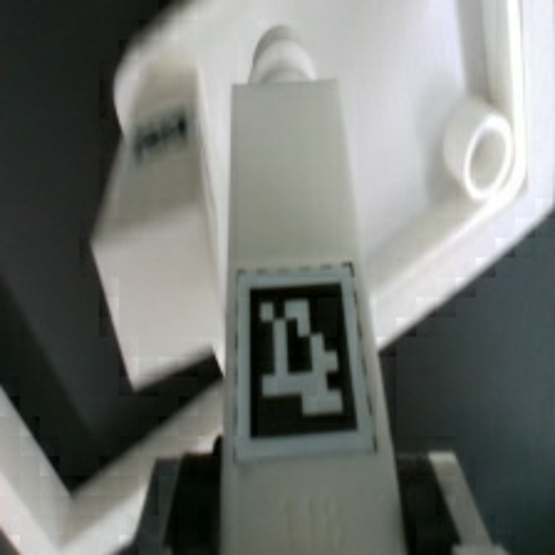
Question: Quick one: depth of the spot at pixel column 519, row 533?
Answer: About 43.7 centimetres

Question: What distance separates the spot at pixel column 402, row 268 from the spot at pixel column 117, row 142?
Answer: About 18.7 centimetres

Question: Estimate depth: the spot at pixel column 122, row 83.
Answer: About 21.2 centimetres

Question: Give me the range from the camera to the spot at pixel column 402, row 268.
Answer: About 26.8 centimetres

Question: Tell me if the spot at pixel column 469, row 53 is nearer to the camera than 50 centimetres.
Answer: Yes

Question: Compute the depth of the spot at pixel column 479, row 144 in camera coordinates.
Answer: About 25.7 centimetres

